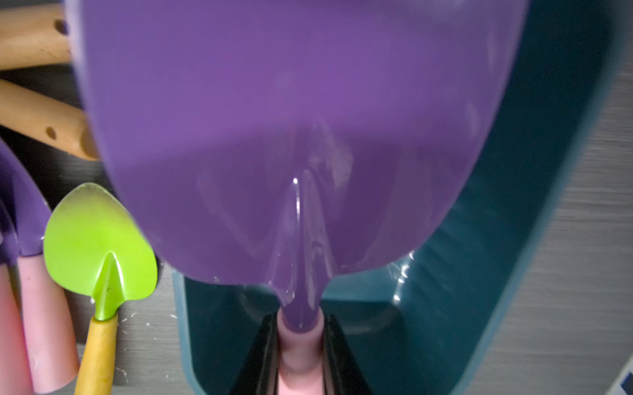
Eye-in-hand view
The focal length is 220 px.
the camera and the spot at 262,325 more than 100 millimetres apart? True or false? False.
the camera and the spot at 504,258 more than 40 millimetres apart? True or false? True.
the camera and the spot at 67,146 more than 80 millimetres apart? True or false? True.
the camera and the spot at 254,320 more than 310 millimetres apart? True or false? False.
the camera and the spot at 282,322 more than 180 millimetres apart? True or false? False.
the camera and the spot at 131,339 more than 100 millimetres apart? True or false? True.
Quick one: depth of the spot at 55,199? 158 millimetres.
